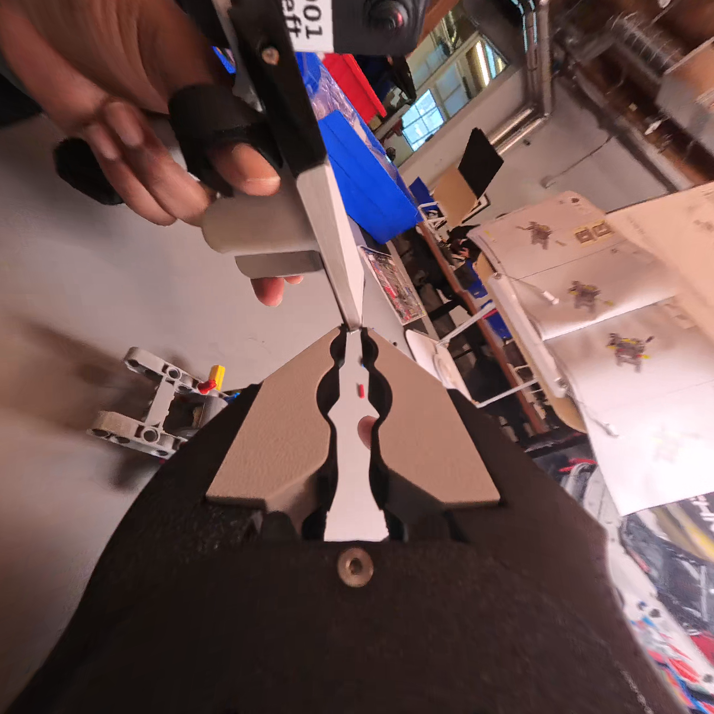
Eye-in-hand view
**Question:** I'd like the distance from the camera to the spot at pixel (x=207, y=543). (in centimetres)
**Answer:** That's 5.6 cm.

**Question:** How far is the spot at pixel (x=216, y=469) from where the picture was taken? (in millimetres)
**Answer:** 70 mm from the camera.

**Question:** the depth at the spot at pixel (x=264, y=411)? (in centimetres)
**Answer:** The camera is 8.5 cm from the spot at pixel (x=264, y=411).

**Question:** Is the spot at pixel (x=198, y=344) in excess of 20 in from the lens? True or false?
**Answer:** false

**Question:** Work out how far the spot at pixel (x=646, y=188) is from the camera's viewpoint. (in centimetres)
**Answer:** It's 341.4 cm away.

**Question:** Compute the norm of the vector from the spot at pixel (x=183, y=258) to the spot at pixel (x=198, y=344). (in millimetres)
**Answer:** Somewhere around 69 mm.

